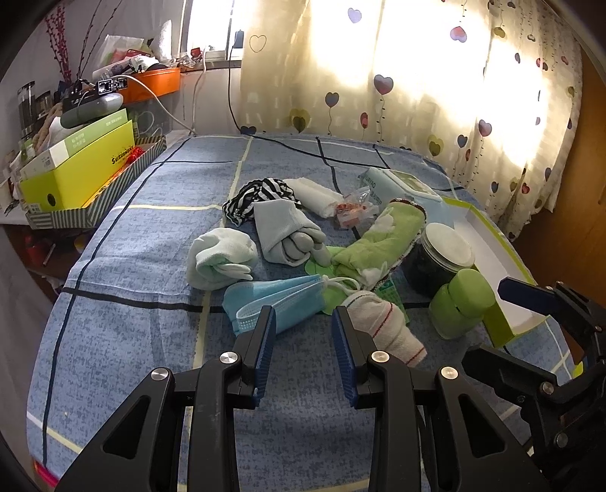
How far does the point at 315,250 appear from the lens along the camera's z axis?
234 mm

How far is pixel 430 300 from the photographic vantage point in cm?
23.0

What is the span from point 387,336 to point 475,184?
928 mm

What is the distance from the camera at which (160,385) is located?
5.8 centimetres

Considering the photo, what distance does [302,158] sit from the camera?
0.46 meters

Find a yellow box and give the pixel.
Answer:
[80,170]

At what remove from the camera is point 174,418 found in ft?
0.18

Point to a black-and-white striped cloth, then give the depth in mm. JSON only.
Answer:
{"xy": [261, 193], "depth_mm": 252}

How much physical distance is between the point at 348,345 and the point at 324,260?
0.502 ft

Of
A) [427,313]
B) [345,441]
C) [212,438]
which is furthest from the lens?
[427,313]

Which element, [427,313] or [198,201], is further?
[198,201]

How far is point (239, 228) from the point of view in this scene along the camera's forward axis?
272 millimetres

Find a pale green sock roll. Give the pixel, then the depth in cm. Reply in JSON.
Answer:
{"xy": [220, 259], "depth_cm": 18.2}

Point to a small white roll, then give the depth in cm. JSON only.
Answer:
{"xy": [314, 194], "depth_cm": 30.2}

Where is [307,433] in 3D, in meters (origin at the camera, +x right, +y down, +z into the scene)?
(0.004, 0.125, 0.127)

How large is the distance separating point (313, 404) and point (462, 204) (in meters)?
0.45

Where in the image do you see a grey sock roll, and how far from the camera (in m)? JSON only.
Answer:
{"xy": [287, 234], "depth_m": 0.221}

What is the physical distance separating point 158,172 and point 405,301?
1.435 ft

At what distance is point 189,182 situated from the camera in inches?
13.23

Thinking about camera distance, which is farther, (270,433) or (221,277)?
(221,277)

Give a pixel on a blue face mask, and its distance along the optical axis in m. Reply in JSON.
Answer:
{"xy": [278, 298], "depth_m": 0.179}

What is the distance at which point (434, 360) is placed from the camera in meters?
0.18

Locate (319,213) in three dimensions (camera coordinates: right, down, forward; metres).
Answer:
(0.024, -0.051, 0.289)
